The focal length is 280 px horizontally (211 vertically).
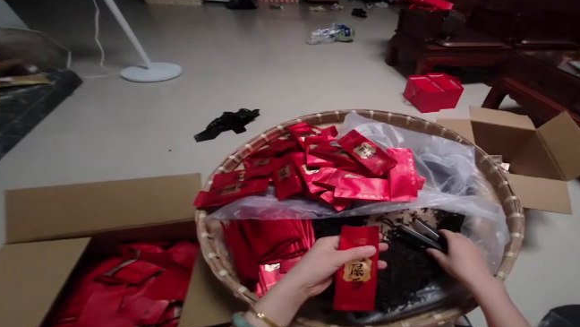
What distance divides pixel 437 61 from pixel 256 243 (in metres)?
1.887

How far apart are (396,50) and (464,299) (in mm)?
2225

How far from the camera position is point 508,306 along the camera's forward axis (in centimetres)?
33.0

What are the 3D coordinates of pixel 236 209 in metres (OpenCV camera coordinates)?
(-0.090, 0.114, 0.600)

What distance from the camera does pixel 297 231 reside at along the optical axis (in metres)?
0.565

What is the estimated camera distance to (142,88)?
2301mm

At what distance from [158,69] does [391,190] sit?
221.5 centimetres

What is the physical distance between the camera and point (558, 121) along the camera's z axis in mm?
811

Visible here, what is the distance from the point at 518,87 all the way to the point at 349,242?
1437 millimetres

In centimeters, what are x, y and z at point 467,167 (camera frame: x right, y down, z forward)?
(40.5, 1.7, 56.2)

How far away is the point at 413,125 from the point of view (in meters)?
0.740

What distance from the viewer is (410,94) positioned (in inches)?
63.39

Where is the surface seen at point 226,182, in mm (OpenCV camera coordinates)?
(-124, 52, 681)

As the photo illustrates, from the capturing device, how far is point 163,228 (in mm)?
929

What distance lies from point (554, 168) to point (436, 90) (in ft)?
3.036

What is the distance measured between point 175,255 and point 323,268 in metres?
0.611

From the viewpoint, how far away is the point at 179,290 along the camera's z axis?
0.807 meters

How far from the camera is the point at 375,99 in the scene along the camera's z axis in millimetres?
1690
